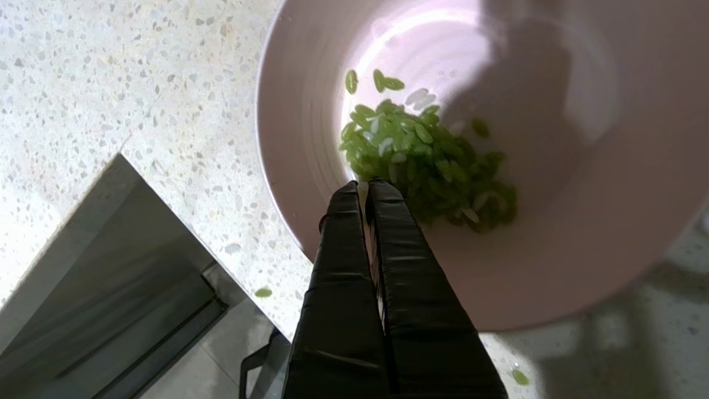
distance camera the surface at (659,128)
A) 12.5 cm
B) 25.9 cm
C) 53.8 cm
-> A) 12.5 cm
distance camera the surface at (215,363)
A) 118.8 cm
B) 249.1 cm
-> A) 118.8 cm
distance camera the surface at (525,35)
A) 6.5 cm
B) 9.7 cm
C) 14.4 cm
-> C) 14.4 cm
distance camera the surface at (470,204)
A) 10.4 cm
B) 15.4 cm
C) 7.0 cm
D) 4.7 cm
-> B) 15.4 cm
